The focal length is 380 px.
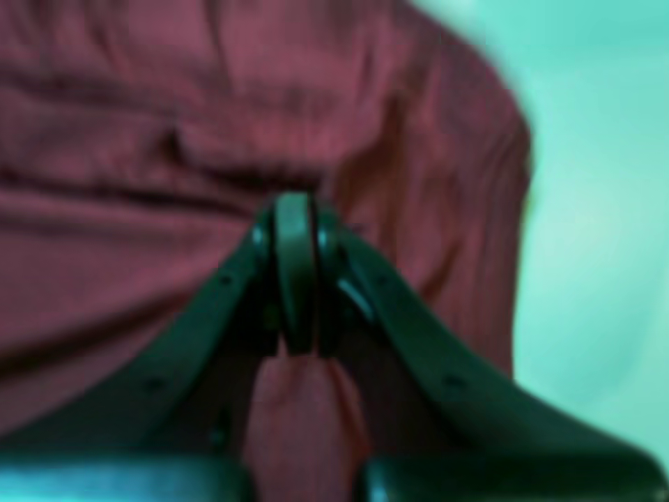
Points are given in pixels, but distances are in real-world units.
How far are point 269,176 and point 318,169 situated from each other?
2.3cm

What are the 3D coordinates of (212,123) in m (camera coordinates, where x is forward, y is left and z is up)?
(0.175, 0.058, 0.060)

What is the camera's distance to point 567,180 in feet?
0.677

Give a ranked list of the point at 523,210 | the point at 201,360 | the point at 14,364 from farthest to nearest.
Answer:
1. the point at 523,210
2. the point at 14,364
3. the point at 201,360

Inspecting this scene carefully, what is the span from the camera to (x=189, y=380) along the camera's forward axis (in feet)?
0.183

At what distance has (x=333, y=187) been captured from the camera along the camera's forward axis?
0.178m

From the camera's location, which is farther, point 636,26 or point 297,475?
point 636,26

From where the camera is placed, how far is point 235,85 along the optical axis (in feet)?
0.612

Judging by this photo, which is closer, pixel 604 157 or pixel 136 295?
pixel 136 295

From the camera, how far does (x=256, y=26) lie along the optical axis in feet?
0.648

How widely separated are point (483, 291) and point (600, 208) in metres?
0.084

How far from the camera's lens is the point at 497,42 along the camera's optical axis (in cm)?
22.1

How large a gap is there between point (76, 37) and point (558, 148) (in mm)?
248

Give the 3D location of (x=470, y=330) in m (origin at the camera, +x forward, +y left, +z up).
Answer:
(0.174, -0.060, -0.035)

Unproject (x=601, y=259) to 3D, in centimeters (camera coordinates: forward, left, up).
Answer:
(19.9, -13.3, -0.4)

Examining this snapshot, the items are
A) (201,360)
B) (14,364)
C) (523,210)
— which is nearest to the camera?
(201,360)

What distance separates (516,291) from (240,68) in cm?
17.2

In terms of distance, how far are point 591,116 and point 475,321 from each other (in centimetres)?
13.9

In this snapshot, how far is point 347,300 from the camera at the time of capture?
8.7 centimetres

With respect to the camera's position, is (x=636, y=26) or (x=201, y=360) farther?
(x=636, y=26)

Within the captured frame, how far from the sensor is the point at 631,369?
0.187 metres

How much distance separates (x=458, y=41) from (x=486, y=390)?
219mm

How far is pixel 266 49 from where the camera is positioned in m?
0.195
